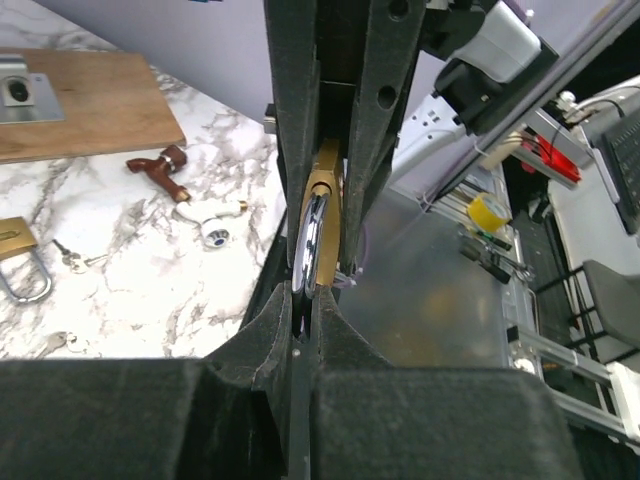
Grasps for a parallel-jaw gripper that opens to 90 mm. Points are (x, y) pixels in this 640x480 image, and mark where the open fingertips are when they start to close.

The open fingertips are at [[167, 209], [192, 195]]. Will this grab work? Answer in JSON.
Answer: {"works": true}

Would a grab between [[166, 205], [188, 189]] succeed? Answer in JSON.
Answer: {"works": true}

